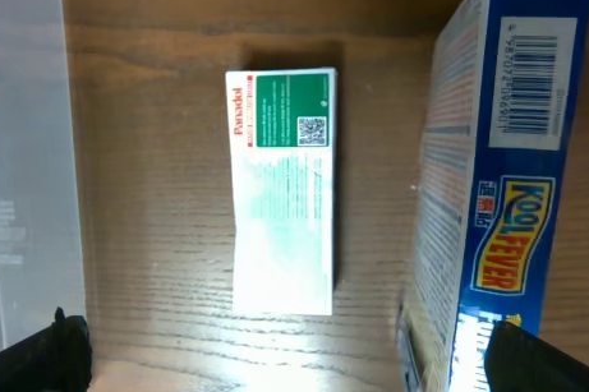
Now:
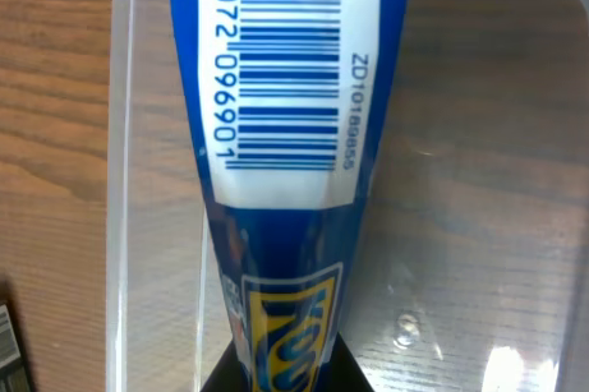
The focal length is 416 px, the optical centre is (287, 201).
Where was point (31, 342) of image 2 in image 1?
out of view
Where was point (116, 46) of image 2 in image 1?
out of view
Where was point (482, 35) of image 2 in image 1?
out of view
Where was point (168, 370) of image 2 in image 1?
out of view
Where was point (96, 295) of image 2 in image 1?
out of view
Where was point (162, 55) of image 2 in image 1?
out of view
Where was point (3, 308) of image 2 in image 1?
out of view
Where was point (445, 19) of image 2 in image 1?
out of view
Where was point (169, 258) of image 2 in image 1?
out of view
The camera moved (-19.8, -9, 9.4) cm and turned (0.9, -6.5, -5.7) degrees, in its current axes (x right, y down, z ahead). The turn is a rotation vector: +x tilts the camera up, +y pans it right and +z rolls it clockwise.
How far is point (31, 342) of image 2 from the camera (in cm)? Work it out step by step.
In image 1: out of view, so can't triangulate
Depth by eye ≈ 22.7 cm
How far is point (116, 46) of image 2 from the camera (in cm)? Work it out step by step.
In image 1: out of view, so can't triangulate
Depth by eye ≈ 18.9 cm
